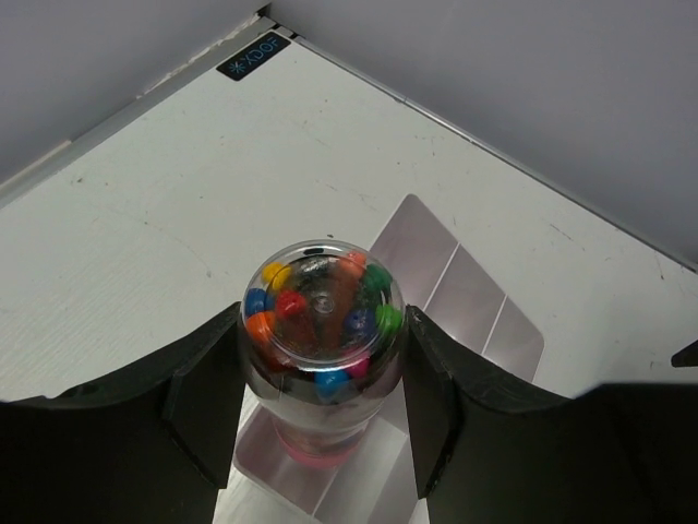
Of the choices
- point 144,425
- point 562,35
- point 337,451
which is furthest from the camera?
point 562,35

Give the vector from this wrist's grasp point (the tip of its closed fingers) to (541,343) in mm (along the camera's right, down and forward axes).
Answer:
(157, 42, 173)

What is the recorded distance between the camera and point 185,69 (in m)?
0.502

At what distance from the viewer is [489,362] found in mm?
92

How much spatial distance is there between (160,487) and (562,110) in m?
0.554

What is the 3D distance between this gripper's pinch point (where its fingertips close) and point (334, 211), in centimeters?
29.1

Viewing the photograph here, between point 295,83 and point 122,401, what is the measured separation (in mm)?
510

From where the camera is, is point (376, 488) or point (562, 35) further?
point (562, 35)

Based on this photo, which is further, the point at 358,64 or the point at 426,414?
the point at 358,64

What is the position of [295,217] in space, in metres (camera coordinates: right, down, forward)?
(-0.045, -0.047, 0.420)

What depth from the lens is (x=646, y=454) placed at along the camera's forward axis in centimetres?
3.3

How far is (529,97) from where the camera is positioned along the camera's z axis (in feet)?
1.653

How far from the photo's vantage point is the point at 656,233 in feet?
1.747

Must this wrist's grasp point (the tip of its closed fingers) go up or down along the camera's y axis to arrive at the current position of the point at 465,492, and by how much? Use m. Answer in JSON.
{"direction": "down", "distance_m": 0.022}

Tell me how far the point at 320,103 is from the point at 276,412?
446mm

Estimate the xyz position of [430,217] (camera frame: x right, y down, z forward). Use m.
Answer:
(0.061, -0.033, 0.293)

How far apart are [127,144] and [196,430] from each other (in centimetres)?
41.2

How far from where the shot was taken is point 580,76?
1.509 ft

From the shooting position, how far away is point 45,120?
39.3 cm

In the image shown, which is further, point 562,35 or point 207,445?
point 562,35

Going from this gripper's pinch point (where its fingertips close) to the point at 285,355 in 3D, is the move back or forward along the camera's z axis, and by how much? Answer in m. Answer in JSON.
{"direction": "back", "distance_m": 0.042}

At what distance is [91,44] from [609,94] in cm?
52.6

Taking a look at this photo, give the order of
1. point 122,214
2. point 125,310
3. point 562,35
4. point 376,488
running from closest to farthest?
point 376,488 → point 125,310 → point 122,214 → point 562,35

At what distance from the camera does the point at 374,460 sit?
1.053 ft

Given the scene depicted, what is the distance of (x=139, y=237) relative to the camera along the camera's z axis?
0.381 m

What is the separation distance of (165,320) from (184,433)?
0.931 feet

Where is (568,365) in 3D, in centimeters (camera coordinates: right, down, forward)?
(21.1, 9.2, 39.4)
